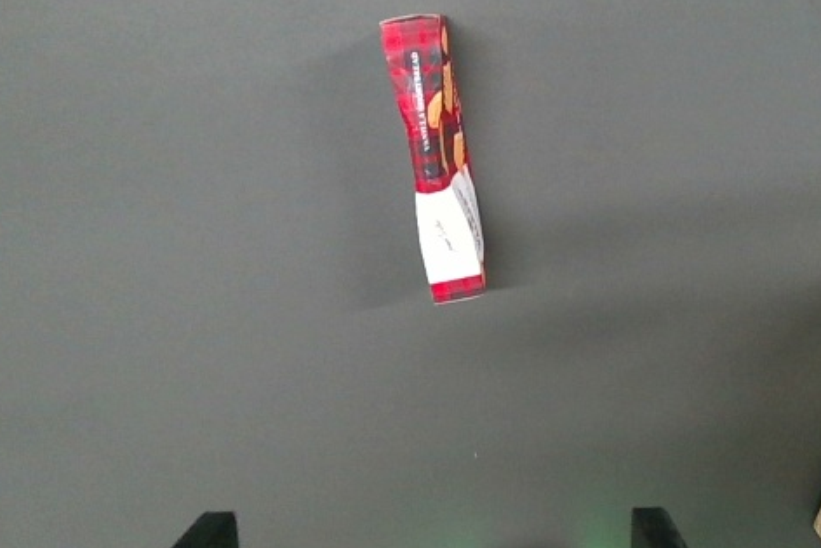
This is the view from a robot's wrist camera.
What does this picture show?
A narrow red plaid and white box labelled vanilla shortbread lies on a plain grey surface, with two dark gripper tips at the bottom edge.
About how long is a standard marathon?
About 42 kilometres, or 26 miles
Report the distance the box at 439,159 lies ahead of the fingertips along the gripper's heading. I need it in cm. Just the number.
35
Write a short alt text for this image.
A slim shortbread box on a grey surface, seen from above.
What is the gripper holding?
Nothing
